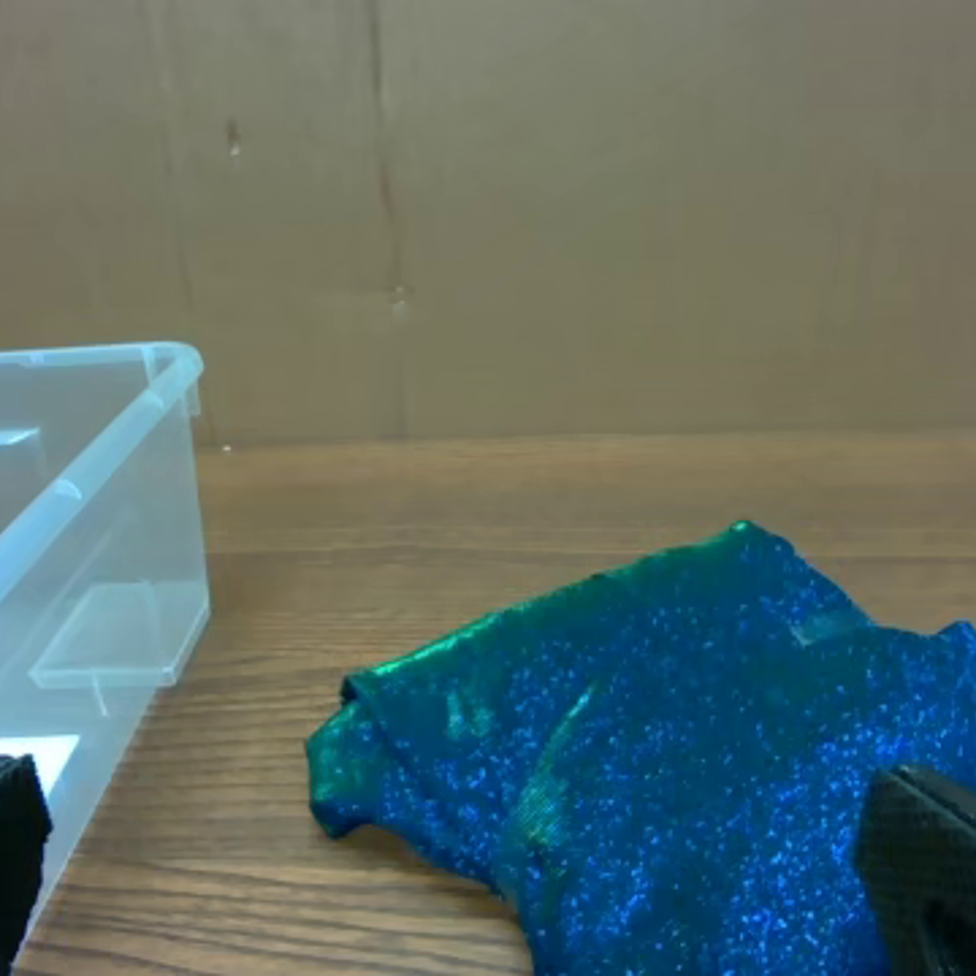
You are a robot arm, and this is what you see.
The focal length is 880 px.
Prompt: hmm, the blue cloth at (616, 749)... left of my hand or right?
(A) left (B) right
Response: B

Prompt: If we only count the gripper's forward direction, how far is the blue cloth at (616, 749) from the fingertips?
(A) 16 cm (B) 11 cm
Response: A

